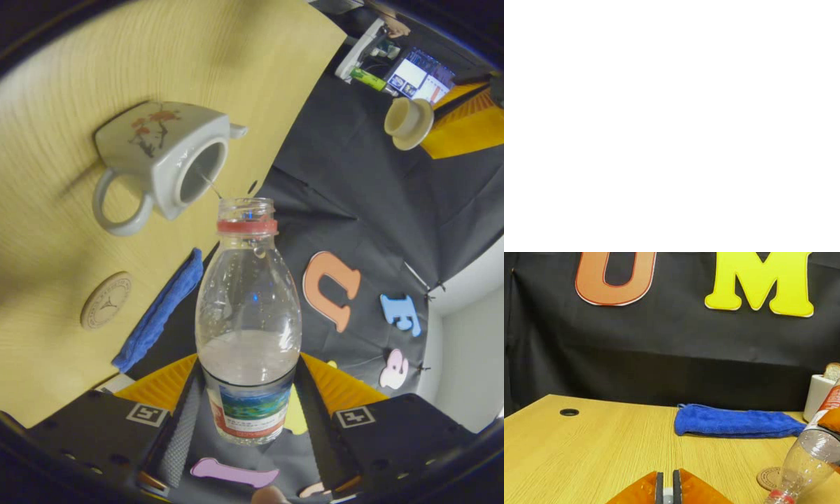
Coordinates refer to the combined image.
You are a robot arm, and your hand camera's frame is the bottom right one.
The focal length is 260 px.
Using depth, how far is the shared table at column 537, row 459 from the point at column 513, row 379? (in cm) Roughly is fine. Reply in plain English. 59 cm or so.
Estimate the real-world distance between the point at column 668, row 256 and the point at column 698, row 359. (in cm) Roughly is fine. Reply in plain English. My estimate is 41 cm.
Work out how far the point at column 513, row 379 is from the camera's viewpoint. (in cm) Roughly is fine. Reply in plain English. Maybe 84 cm.
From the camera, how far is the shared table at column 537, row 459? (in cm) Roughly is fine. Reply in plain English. It's about 40 cm away.
